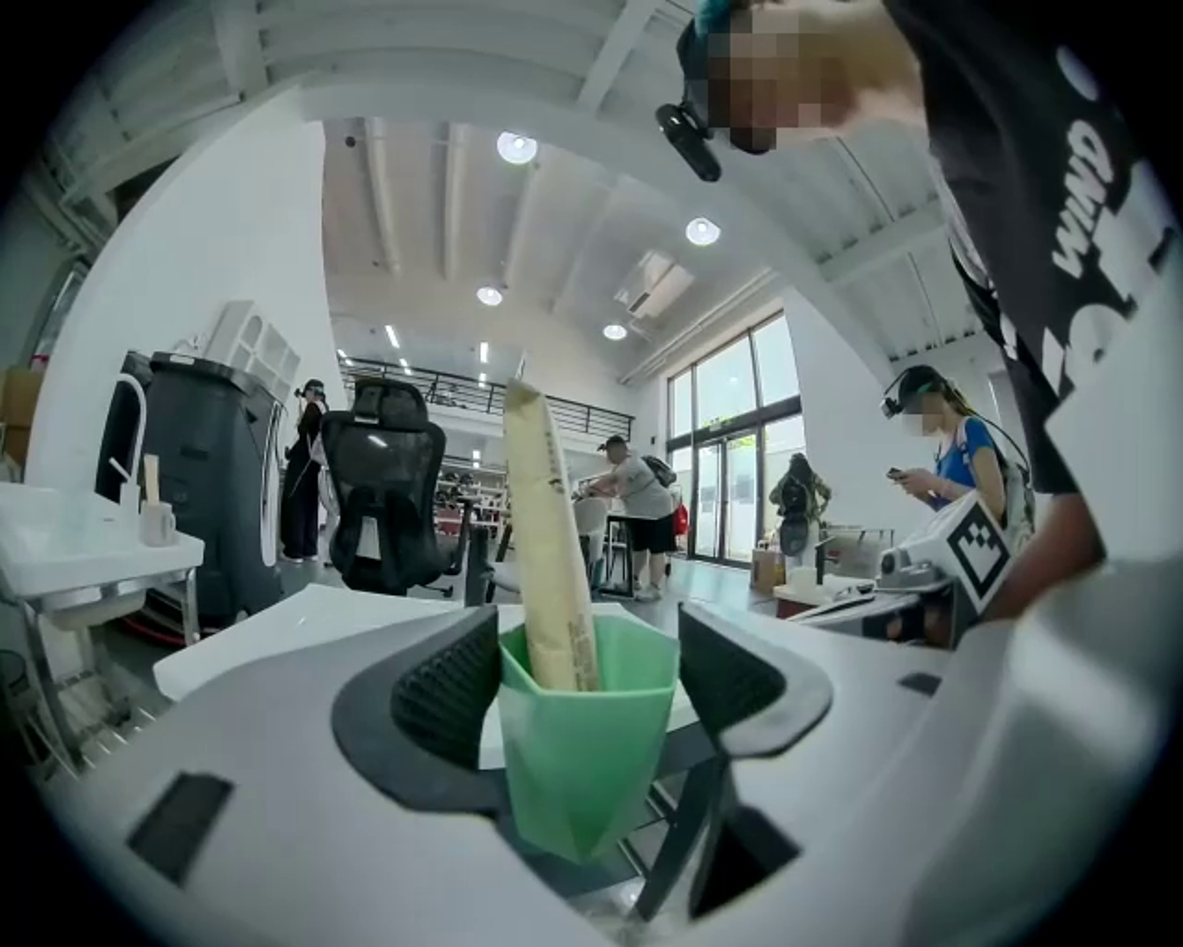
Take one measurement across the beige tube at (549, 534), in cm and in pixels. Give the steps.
Physical size ≈ 2.4 cm
Opposite edges: (517, 539), (575, 531)
Size in pixels = √((575 − 517)² + (539 − 531)²) = 59 px
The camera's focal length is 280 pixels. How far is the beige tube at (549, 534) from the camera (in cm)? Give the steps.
Depth = focal length × physical size / size in pixels = 280 × 2.4 / 59 = 11.4 cm
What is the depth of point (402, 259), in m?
4.518
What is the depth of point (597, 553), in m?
1.083
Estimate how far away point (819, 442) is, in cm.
293.4
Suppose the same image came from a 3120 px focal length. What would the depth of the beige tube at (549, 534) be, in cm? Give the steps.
Depth = focal length × physical size / size in pixels = 3120 × 2.4 / 59 = 126.9 cm
